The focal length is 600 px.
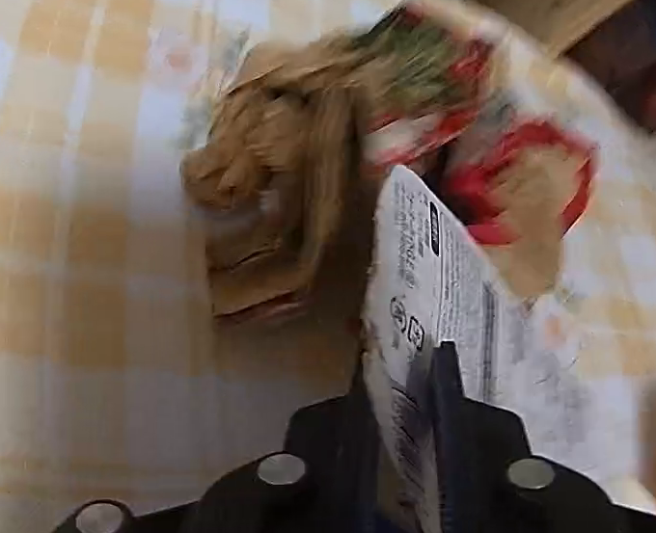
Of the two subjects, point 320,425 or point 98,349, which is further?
point 98,349

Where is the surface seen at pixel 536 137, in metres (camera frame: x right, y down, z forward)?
(0.084, -0.052, 0.226)

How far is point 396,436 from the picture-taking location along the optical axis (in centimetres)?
11.1

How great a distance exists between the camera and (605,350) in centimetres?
30.0

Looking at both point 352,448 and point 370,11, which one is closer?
point 352,448

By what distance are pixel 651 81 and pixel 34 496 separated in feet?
1.995

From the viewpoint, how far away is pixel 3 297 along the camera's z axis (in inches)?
5.66

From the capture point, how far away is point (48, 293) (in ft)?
0.499

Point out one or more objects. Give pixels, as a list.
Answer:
- white printed paper sheet [453, 296]

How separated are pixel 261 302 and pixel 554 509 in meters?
0.118

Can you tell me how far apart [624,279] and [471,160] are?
21.9 cm

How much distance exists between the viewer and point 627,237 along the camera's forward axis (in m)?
0.376

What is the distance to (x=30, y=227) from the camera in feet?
0.511

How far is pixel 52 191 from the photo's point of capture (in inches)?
6.45

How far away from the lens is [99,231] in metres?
0.168

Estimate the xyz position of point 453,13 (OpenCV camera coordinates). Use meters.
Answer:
(0.078, -0.160, 0.346)

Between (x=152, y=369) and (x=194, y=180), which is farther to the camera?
(x=194, y=180)

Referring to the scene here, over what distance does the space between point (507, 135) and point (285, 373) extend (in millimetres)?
117
